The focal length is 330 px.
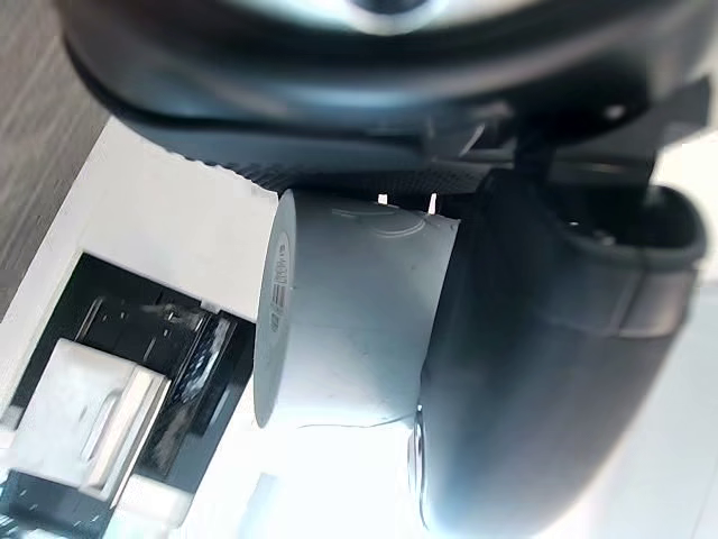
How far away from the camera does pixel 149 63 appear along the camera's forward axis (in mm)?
43

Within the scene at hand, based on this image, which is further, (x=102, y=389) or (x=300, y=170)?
(x=102, y=389)

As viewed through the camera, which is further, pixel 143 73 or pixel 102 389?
pixel 102 389

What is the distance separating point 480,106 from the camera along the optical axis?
0.147 feet

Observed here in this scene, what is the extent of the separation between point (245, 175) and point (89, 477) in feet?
3.364

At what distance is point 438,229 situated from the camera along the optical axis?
0.091m

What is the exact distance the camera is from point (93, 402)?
76.3cm

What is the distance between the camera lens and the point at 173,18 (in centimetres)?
3.9

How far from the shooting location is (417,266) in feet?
0.275

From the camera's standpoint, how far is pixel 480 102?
45 mm

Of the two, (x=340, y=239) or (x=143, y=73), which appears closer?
(x=143, y=73)

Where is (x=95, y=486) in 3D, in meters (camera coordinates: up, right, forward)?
(-0.459, -0.636, 0.763)

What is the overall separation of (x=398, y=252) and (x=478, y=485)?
0.052 meters

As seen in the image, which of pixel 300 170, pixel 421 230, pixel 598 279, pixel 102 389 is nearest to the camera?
pixel 598 279

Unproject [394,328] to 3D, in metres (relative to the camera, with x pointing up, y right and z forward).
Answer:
(-0.010, 0.005, 0.079)

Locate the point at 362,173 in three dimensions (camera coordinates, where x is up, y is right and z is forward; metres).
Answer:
(0.026, -0.003, 0.078)

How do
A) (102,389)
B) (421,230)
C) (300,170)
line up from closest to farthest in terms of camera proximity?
1. (300,170)
2. (421,230)
3. (102,389)

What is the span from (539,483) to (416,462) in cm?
2.7

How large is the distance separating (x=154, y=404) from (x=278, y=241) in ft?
2.958

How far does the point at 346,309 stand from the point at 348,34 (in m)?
0.051

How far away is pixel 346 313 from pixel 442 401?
0.092ft

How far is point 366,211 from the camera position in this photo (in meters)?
0.092

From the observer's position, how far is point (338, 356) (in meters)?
0.077
